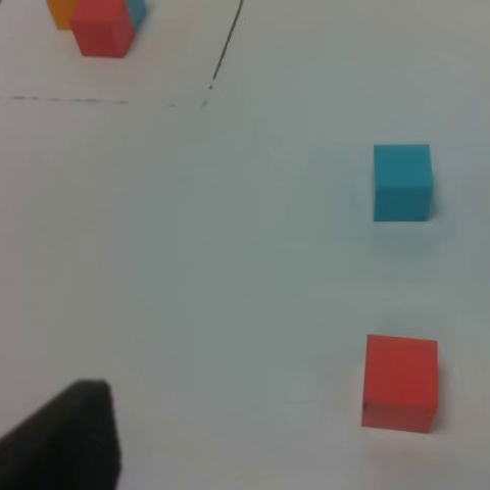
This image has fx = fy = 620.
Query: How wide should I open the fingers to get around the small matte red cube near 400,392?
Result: 38 mm
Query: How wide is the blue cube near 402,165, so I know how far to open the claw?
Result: 39 mm
